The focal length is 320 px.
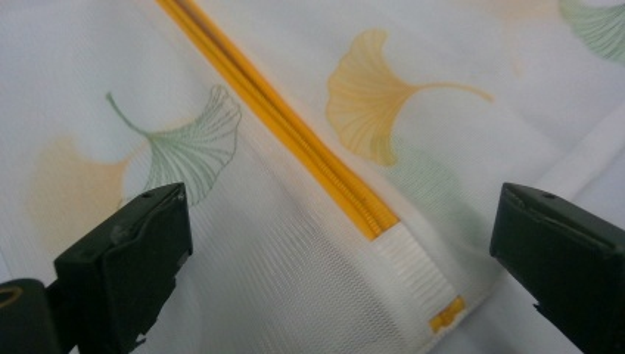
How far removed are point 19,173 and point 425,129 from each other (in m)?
0.14

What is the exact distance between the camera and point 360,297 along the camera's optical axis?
8.2 centimetres

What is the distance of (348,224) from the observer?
0.09 metres

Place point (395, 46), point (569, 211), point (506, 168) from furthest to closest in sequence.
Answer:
1. point (395, 46)
2. point (506, 168)
3. point (569, 211)

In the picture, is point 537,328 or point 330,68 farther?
point 330,68

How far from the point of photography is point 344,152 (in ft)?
0.35

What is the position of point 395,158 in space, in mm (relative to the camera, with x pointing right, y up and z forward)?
(28, 6, 107)

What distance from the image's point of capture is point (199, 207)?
0.10m

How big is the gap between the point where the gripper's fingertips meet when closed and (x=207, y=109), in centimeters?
5.6

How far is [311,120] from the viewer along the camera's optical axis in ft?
0.37

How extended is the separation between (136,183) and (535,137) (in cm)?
13.7

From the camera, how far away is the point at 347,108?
116 mm

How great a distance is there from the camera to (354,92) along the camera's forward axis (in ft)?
0.39

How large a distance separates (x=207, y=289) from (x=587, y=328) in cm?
8.7

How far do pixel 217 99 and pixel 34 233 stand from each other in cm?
7.1

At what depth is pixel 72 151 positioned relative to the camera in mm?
110

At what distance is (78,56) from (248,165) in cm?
8.8

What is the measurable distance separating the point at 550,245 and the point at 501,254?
13 millimetres

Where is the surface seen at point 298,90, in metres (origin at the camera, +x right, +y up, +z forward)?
(-0.005, 0.032, 0.119)

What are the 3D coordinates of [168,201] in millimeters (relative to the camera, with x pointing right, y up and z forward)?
(-33, -6, 75)

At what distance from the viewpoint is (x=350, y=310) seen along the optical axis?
81 millimetres

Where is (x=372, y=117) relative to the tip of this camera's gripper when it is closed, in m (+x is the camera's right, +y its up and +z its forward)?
(0.013, 0.028, 0.002)

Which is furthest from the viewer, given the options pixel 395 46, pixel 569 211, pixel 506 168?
pixel 395 46

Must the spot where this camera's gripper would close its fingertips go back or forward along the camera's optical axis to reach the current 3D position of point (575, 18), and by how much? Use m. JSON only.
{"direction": "forward", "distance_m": 0.023}

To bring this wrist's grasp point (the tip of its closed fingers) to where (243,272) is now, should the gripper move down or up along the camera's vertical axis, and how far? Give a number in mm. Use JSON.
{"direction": "down", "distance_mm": 20}

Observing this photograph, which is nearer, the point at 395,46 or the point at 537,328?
the point at 537,328
